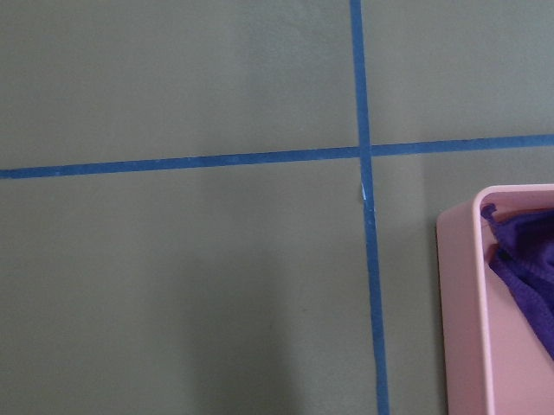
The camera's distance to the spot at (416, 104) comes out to 14 in.
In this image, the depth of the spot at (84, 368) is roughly 14 in.
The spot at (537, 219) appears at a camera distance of 13 in.
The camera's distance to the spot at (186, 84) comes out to 15 in.
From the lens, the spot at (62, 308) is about 15 in away.
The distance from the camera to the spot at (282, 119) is 15 in.
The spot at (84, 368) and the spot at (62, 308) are 2 in apart.
